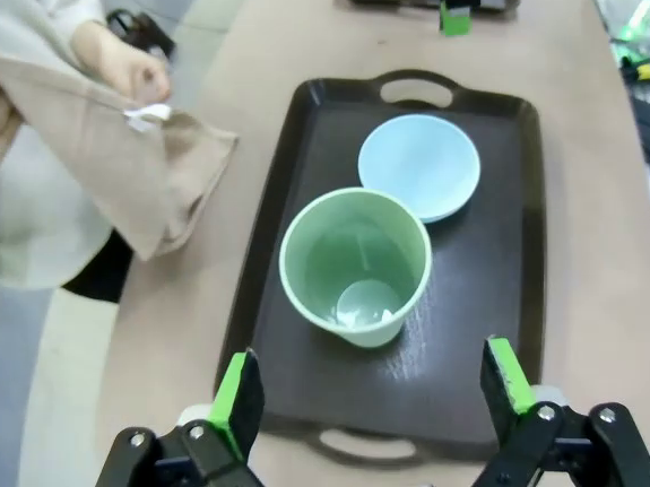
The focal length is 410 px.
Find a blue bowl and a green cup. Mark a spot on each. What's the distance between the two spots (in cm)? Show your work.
Blue bowl: pixel (419, 165), depth ≈ 37.8 cm
Green cup: pixel (355, 268), depth ≈ 35.2 cm
Offset across the image ≈ 11.1 cm
Depth offset = 37.8 - 35.2 = 2.6 cm
Distance = √(offset across the image² + depth offset²) = √(11.1² + 2.6²) = 11.4 cm
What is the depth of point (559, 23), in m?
0.526
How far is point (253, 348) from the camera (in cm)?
37.4
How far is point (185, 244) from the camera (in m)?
0.432
